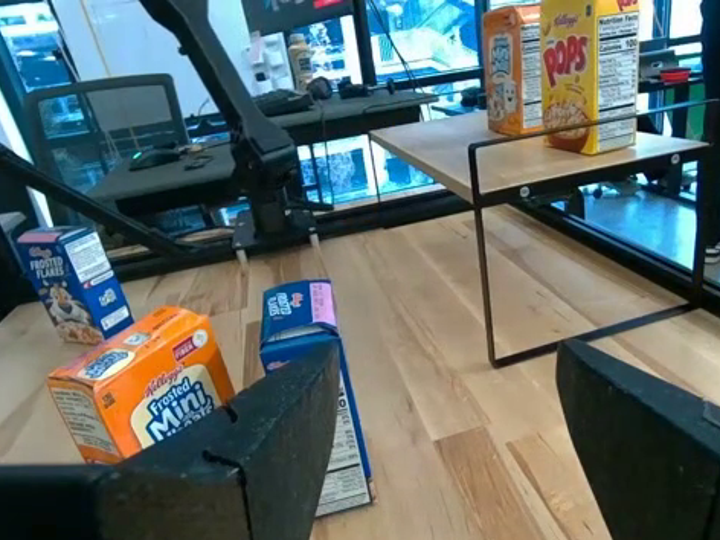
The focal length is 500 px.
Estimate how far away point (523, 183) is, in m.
0.359
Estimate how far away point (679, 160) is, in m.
0.385
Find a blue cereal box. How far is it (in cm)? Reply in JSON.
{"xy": [60, 250], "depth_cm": 48.8}
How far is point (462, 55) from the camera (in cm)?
348.5
